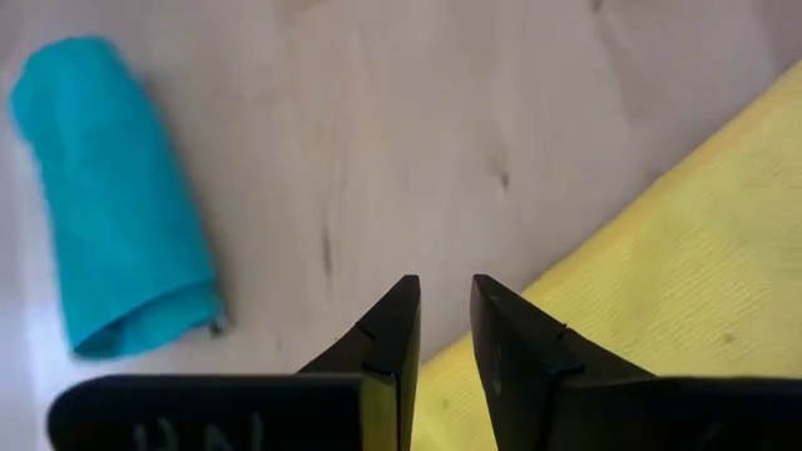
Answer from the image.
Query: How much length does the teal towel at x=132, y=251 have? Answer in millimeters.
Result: 168 millimeters
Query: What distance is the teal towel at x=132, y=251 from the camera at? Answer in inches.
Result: 7.4 inches
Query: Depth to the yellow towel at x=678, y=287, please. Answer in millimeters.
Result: 137 millimeters
